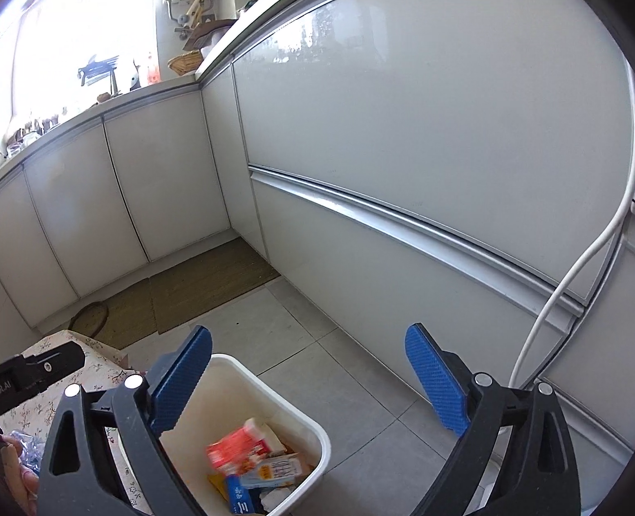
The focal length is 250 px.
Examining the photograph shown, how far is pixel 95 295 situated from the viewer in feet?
2.538

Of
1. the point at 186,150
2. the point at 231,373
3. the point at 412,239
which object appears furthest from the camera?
the point at 186,150

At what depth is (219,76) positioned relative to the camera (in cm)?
55.2

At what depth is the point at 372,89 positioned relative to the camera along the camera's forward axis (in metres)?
0.236

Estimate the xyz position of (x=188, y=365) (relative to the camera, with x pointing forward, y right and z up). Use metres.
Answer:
(0.076, -0.046, -0.039)

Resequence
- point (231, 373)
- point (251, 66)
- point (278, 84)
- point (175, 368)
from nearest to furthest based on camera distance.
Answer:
point (175, 368)
point (231, 373)
point (278, 84)
point (251, 66)

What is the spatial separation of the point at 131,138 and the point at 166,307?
63.8 centimetres

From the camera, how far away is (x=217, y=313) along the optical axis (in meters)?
0.745

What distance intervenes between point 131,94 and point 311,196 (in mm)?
807

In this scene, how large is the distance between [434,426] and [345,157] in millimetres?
538

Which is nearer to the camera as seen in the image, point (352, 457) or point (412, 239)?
point (412, 239)

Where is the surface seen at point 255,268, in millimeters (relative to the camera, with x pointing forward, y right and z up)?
(933, -235, -38)

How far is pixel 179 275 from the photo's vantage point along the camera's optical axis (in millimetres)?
930

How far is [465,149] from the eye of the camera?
0.186m

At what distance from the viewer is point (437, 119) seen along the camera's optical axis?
0.194 meters

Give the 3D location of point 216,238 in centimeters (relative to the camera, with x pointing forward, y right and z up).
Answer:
(105.8, -44.9, 8.7)

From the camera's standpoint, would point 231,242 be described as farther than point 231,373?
Yes

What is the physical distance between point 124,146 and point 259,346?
83.8 centimetres

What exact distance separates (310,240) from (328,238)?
0.069m

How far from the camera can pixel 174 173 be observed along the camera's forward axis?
2.670 feet

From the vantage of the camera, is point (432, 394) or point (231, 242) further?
point (231, 242)

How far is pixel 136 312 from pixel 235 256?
473 millimetres

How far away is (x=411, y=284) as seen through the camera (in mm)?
316
